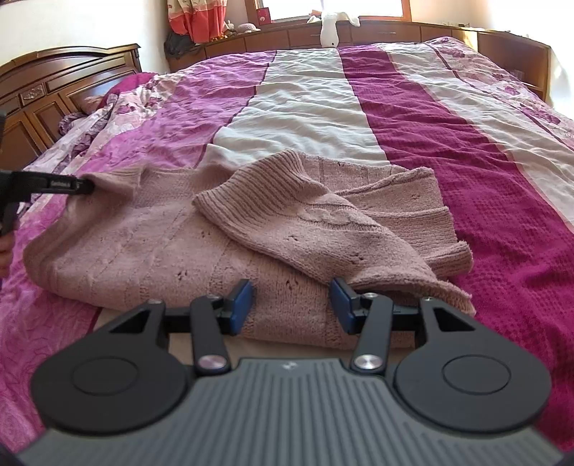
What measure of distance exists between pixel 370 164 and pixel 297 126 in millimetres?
181

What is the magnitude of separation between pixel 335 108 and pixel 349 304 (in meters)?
0.460

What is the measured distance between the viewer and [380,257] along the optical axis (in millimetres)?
140

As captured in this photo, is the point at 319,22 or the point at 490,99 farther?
the point at 319,22

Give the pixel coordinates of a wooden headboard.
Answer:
[53,89]

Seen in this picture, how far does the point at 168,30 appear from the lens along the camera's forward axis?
76.43 inches

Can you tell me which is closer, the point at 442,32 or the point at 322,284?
the point at 322,284

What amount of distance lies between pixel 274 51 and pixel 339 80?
61.2 cm

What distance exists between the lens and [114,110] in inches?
33.46

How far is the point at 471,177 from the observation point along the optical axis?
0.839 ft

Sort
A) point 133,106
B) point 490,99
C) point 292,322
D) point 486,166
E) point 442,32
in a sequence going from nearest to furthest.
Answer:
point 292,322 → point 486,166 → point 490,99 → point 133,106 → point 442,32

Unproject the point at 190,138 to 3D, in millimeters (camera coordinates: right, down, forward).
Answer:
(-218, -178, 527)

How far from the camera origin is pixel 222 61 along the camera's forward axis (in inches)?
45.22

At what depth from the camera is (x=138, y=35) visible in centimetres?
156.4

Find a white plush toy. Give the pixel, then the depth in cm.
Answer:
(330, 28), 171.0 cm

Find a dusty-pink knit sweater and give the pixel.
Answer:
[150, 247]

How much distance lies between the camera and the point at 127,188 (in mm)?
230

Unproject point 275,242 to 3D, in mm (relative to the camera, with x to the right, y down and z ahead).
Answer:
(-10, 13, 167)

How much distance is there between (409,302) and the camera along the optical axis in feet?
0.401

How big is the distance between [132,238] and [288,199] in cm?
13.7
